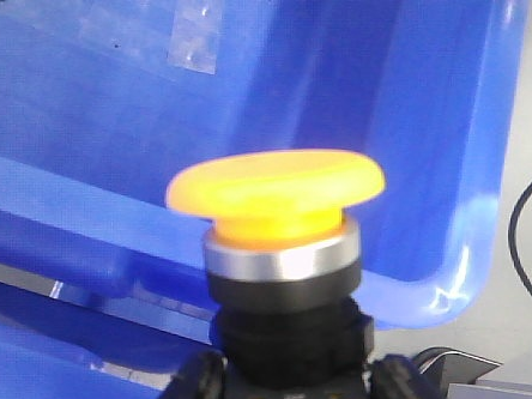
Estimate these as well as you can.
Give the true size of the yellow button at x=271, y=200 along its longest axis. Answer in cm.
About 3.7 cm.
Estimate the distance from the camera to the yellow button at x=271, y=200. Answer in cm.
About 9.8 cm.
